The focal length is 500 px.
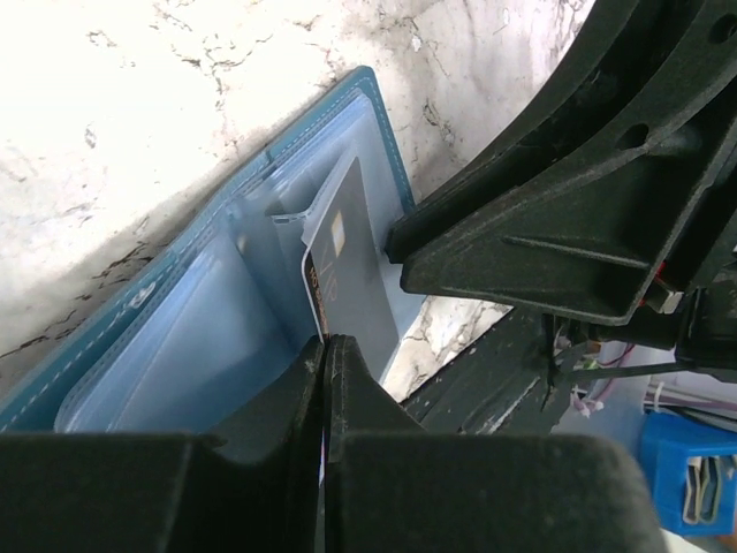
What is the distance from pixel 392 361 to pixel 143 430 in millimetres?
108

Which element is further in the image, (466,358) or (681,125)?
(466,358)

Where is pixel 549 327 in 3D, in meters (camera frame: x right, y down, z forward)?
(0.127, 0.036, 0.355)

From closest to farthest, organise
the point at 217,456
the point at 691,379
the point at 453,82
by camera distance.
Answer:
1. the point at 217,456
2. the point at 453,82
3. the point at 691,379

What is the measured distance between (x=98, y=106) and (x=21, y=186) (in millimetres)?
25

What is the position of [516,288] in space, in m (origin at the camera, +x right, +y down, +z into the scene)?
(0.052, 0.004, 0.177)

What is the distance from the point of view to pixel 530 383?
1.150 ft

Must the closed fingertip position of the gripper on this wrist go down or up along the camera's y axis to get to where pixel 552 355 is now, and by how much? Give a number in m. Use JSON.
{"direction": "down", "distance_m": 0.037}

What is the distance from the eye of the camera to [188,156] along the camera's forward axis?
0.133m

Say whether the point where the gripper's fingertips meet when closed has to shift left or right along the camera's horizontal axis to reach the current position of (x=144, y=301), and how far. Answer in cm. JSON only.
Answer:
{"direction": "left", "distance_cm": 4.3}

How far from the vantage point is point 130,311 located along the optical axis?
0.389ft

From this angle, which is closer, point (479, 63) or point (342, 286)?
point (342, 286)

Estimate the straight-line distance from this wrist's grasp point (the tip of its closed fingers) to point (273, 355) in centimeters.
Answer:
2.1

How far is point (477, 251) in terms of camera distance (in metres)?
0.165

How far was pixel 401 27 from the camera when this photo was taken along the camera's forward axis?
194 mm

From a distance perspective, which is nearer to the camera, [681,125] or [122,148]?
[122,148]

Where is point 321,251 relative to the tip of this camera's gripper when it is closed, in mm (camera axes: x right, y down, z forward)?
(-2, -28, -1)

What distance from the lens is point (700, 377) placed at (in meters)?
0.661

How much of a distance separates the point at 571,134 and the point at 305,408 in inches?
5.69

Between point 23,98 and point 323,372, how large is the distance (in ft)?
0.285

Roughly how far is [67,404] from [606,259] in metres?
0.161

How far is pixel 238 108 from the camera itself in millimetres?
143

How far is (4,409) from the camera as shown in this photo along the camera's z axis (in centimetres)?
10.1

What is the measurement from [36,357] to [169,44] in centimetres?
8.3

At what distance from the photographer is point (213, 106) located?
0.137 meters

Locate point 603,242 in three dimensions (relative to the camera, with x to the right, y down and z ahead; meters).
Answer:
(0.080, -0.012, 0.172)

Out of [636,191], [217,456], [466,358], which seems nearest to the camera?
[217,456]
